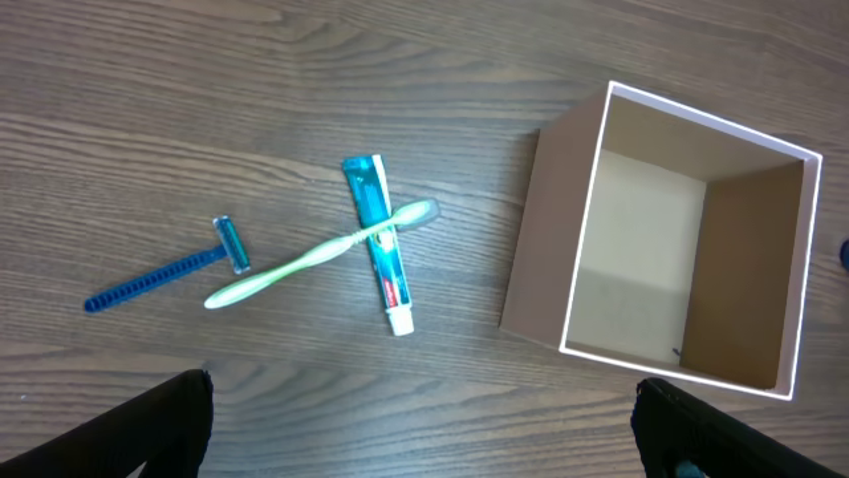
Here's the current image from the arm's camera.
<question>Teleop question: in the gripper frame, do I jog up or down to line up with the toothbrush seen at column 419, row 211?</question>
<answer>down</answer>
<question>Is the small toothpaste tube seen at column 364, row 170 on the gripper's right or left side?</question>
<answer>left</answer>
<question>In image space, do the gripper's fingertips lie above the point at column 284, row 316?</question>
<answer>no</answer>
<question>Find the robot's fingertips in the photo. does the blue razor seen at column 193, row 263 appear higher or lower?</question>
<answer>higher</answer>
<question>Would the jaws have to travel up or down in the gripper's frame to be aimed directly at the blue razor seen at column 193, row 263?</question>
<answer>down</answer>
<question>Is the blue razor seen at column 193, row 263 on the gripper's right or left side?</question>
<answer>left</answer>
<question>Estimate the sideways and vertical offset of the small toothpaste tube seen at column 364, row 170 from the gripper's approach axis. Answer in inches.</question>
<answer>left by 2.0 in, then down by 1.2 in</answer>
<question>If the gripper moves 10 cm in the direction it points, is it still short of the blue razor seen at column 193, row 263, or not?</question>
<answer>yes</answer>
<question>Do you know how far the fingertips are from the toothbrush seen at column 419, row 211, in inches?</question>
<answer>10.0 in</answer>
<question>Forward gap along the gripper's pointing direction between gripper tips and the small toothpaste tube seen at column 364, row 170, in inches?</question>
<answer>10.5 in</answer>
